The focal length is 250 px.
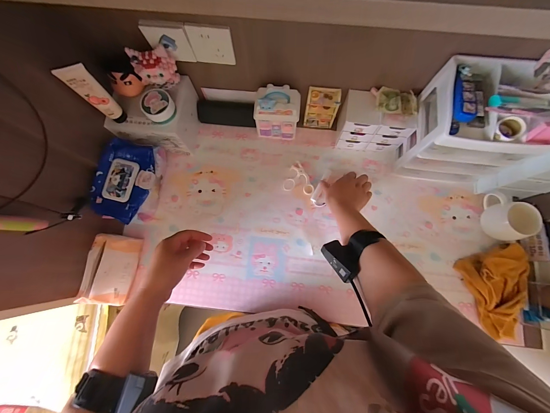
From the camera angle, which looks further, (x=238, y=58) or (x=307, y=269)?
(x=307, y=269)

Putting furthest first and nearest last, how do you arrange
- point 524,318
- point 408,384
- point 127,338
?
point 524,318, point 127,338, point 408,384

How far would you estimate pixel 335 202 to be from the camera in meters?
0.538

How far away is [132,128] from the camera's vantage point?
23.13 inches

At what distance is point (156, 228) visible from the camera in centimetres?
65.3

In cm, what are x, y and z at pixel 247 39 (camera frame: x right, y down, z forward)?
(-5.4, -32.8, 48.8)

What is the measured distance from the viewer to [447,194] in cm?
65.9

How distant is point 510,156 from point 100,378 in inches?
32.02

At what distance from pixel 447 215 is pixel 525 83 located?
316 millimetres

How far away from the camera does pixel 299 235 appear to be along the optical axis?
64.0cm

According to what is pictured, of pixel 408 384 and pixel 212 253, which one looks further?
pixel 212 253

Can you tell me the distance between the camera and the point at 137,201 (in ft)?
1.874

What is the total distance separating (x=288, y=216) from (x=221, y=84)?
37.3 cm

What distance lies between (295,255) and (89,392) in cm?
44.2

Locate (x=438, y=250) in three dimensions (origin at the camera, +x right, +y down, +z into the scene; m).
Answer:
(0.409, 0.110, 0.620)

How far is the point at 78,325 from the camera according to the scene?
761 mm

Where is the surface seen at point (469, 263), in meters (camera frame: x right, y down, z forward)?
(0.468, 0.136, 0.594)

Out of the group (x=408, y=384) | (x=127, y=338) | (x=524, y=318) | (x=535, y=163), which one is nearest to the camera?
(x=408, y=384)

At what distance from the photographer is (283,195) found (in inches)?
25.87

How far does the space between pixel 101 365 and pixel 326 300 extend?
0.458 meters

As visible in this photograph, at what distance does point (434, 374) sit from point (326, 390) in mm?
87

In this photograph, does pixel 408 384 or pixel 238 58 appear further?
pixel 238 58

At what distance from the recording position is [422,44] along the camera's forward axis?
502mm
